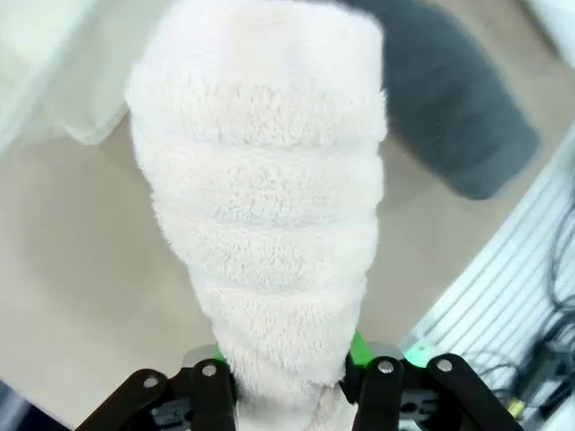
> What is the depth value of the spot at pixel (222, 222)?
8.7 cm
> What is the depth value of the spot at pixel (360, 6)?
19.6 cm
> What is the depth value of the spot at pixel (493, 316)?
52.5 cm
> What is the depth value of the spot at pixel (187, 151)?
8.2 cm
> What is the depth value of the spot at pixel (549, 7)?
22.6 cm
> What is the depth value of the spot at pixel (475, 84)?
20.7 cm
